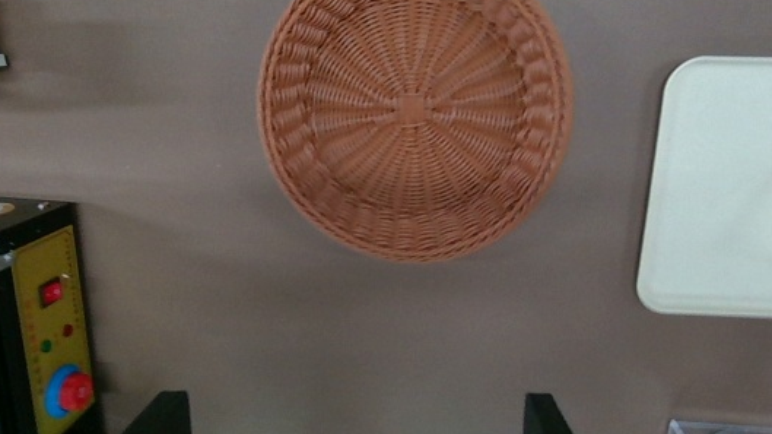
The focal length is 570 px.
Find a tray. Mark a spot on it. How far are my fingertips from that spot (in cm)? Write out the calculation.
Where the fingertips would meet: at (361, 401), depth ≈ 16.3 cm
Tray: at (720, 183), depth ≈ 57.2 cm
Forward = object depth - fingertip depth = 57.2 - 16.3 = 40.9 cm
Right of the fingertips ≈ 33.3 cm
Down from the fingertips ≈ -8.9 cm
Distance = √(forward² + right² + down²) = √(40.9² + 33.3² + (-8.9)²) = 53.5 cm
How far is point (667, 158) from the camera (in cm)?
56.8
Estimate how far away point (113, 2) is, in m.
0.572
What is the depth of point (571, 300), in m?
0.621
